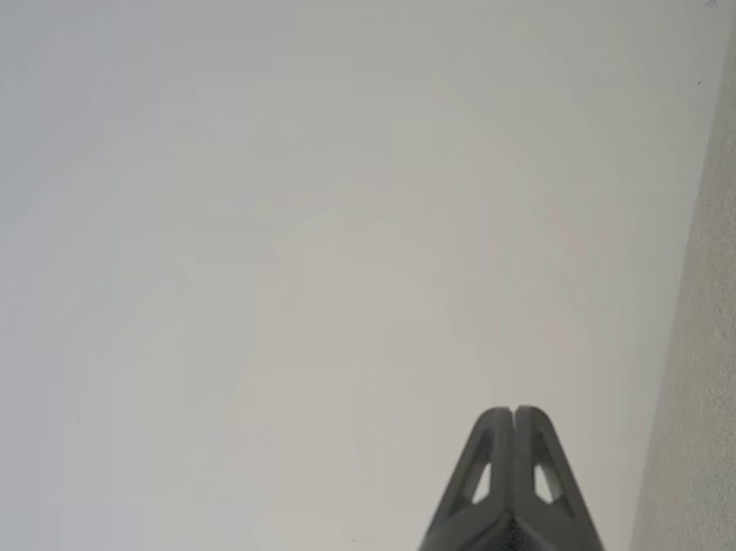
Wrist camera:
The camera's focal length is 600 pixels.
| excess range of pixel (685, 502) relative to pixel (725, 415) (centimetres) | 5 |
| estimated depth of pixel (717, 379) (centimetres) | 26 |
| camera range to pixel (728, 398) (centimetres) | 24 |
